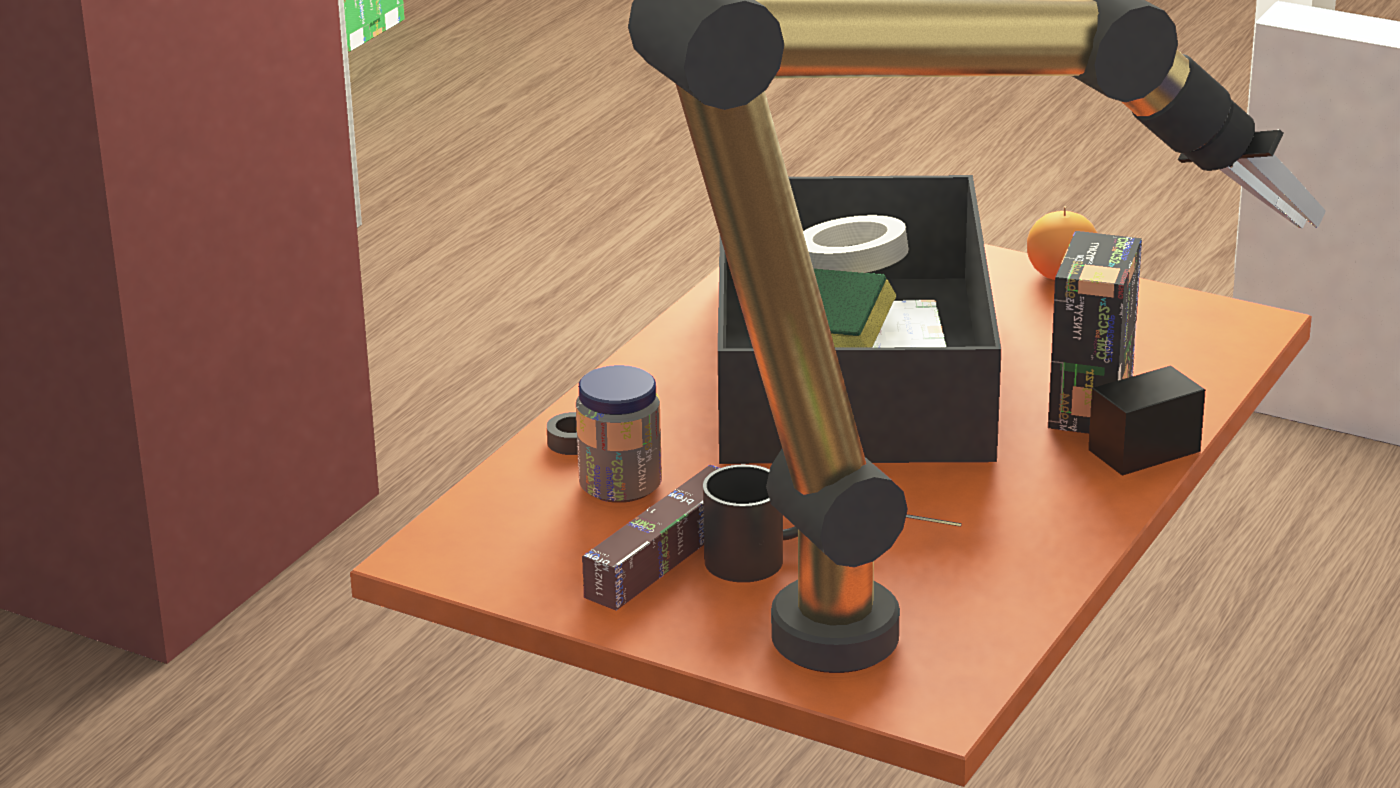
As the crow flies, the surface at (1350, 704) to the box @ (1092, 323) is 1.39m.
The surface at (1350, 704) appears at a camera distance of 3.83m.
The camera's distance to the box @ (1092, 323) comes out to 2.63m.
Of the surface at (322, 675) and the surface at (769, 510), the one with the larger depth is the surface at (322, 675).
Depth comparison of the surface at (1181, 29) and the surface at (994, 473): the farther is the surface at (1181, 29).
